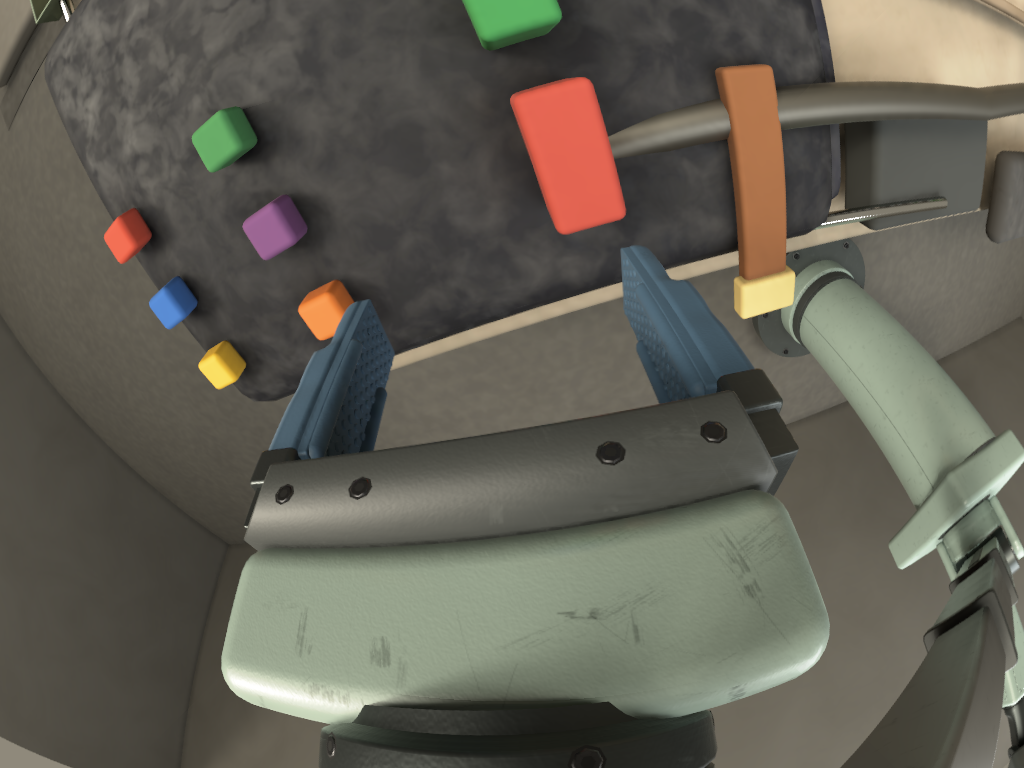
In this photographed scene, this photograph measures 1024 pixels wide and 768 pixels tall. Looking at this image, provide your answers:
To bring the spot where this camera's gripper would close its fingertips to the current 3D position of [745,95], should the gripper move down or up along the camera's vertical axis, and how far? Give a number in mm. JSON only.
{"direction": "up", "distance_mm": 234}

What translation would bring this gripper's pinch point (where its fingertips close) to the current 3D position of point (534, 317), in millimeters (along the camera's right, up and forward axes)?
(40, 71, 465)

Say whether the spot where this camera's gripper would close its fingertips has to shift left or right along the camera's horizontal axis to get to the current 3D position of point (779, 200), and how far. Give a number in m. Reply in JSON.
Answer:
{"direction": "right", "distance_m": 0.285}

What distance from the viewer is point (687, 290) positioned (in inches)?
4.24

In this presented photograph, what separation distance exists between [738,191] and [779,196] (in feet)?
0.16

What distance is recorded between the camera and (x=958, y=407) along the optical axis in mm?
486

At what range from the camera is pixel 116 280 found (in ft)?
2.94

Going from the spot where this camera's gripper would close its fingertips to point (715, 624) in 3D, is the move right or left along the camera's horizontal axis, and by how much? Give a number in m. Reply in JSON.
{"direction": "right", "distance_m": 0.029}

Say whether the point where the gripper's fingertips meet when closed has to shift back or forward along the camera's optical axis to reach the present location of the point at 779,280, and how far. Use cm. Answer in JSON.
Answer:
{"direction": "forward", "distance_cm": 23.4}

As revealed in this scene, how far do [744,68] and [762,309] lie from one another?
0.896ft

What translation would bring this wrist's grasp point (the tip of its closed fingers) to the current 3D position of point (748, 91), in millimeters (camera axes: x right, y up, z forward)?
(222, 238, 107)

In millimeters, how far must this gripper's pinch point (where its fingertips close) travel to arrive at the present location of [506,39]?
222

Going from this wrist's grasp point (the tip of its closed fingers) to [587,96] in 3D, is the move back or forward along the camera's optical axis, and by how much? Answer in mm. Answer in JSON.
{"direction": "forward", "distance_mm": 80}

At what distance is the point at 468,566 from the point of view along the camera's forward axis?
2.03 inches

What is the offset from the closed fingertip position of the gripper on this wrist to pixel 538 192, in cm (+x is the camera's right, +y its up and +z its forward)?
(3.0, 15.1, 20.4)

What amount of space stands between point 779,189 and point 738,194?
0.05 m

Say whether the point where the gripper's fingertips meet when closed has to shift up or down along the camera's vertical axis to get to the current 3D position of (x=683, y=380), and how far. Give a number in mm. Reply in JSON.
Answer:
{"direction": "down", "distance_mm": 30}

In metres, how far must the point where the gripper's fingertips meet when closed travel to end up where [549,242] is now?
0.27

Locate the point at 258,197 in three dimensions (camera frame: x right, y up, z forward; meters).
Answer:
(-0.262, 0.193, 0.329)

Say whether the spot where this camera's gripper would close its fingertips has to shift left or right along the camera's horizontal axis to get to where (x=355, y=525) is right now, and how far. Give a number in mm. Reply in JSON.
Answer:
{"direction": "left", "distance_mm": 21}
